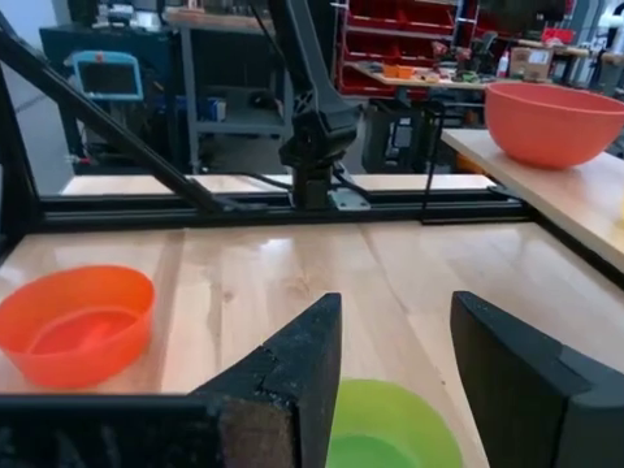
Stitching this image onto the left end of a panorama, would the orange bowl at (555, 124) sit nearer the stitch line than the far edge? Yes
To turn away from the orange bowl at (555, 124), should the wrist camera pan left or right? Left
